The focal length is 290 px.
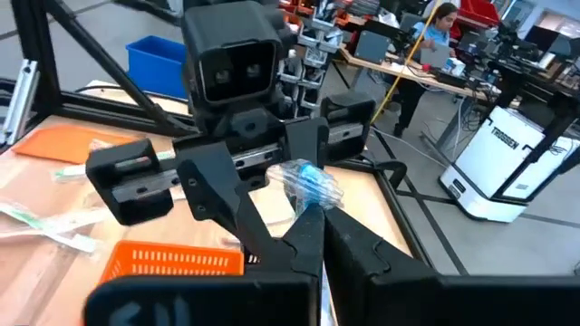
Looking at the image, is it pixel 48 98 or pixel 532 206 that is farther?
pixel 532 206

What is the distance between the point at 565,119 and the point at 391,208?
1.875 m

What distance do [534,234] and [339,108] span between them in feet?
9.677

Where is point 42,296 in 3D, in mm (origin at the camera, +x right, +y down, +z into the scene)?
(-282, 150, 329)

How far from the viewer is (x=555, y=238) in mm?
2378

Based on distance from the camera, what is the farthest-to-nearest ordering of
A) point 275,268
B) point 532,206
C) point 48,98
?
point 532,206 → point 48,98 → point 275,268

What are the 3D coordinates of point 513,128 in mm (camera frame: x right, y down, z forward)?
(1578, -260, 2058)

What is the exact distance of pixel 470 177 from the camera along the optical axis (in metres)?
2.319

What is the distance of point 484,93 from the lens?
2368 millimetres

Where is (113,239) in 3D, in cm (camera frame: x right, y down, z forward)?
(-24.9, 10.5, 40.7)

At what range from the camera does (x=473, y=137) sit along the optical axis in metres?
2.356

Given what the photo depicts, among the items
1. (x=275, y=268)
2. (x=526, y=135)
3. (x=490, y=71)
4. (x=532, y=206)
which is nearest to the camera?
(x=275, y=268)

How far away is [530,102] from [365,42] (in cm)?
122.5

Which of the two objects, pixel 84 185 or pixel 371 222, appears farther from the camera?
pixel 371 222

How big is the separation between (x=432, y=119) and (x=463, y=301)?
435.4cm

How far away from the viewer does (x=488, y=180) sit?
218.3cm

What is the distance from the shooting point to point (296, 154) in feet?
0.587

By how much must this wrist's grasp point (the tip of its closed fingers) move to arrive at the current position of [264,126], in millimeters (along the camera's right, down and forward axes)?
(-28, -43, 81)

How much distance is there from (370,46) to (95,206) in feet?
6.715

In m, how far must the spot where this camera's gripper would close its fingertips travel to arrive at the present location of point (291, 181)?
0.016

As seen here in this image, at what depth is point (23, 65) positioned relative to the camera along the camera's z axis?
20.14 inches

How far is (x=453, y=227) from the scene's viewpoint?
210.7 centimetres

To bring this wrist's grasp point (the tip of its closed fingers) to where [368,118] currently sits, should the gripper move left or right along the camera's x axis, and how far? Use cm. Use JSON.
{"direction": "right", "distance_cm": 4.7}

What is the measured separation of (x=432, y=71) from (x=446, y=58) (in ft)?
0.555

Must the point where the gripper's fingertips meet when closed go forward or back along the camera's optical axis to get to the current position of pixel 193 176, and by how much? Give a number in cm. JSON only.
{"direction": "forward", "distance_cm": 5.5}

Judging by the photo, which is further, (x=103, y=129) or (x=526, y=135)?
(x=526, y=135)

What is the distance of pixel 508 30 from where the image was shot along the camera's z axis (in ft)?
6.462
